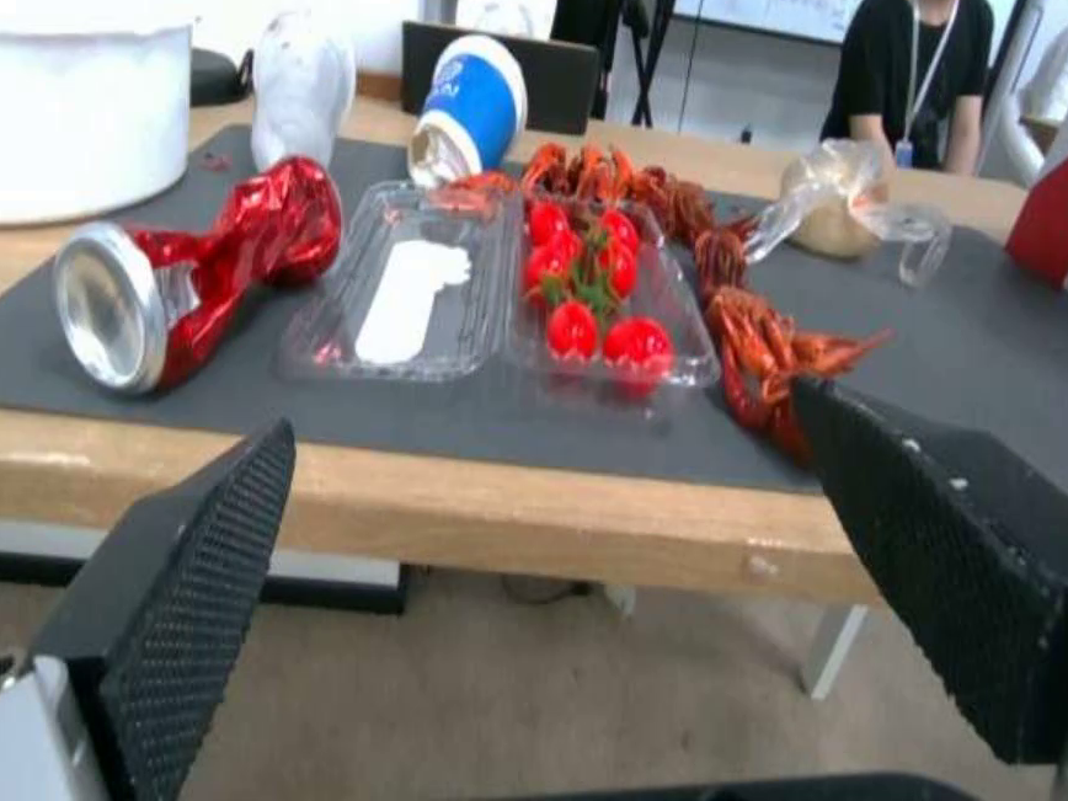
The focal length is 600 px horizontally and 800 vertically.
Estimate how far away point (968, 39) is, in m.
1.743
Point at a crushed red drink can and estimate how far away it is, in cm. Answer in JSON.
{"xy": [145, 298], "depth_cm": 24.1}
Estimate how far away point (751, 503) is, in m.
0.253
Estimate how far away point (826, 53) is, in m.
2.634
